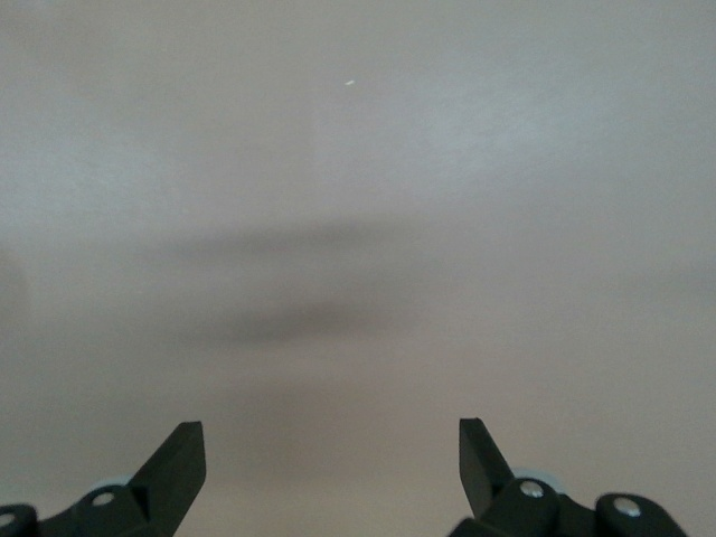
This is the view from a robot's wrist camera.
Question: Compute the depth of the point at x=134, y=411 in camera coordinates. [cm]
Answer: 56.2

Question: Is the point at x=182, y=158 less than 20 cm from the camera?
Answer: No.

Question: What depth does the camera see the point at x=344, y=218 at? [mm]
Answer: 476

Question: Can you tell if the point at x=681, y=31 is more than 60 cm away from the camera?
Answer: No.

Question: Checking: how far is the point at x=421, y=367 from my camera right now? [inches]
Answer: 19.9

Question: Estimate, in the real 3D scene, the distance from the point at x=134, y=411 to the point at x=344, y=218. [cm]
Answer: 37.7

